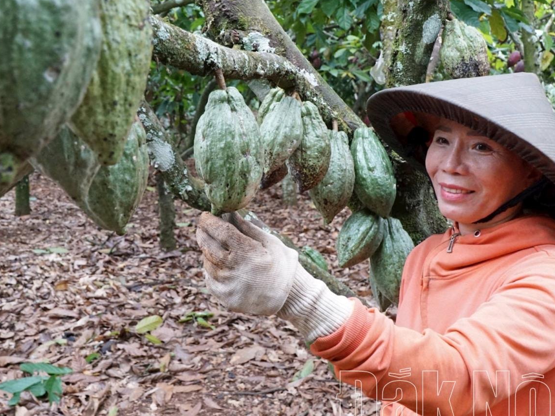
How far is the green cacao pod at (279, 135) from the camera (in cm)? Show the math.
Edge pixels: (280, 99), (282, 178)
True span: about 13.9 cm
Span in the image = sqrt((282 - 280)^2 + (178 - 99)^2) = 79 px
Focal length: about 640 px
Distance from the camera = focal length * true span / span in the image = 640 * 13.9 / 79 = 112.6 cm
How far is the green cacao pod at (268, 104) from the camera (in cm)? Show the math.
Edge pixels: (283, 89), (257, 120)
True span: about 7.5 cm
Span in the image = sqrt((283 - 257)^2 + (120 - 89)^2) = 40 px
Distance from the camera = focal length * true span / span in the image = 640 * 7.5 / 40 = 120.0 cm
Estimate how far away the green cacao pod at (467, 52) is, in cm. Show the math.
Edge pixels: (454, 17), (454, 78)
True span: about 13.9 cm
Span in the image = 78 - 17 = 61 px
Distance from the camera = focal length * true span / span in the image = 640 * 13.9 / 61 = 145.8 cm
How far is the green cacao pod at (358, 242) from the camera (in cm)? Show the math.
Edge pixels: (360, 209), (360, 262)
True span: about 12.0 cm
Span in the image = 262 - 209 = 53 px
Distance from the camera = focal length * true span / span in the image = 640 * 12.0 / 53 = 144.9 cm
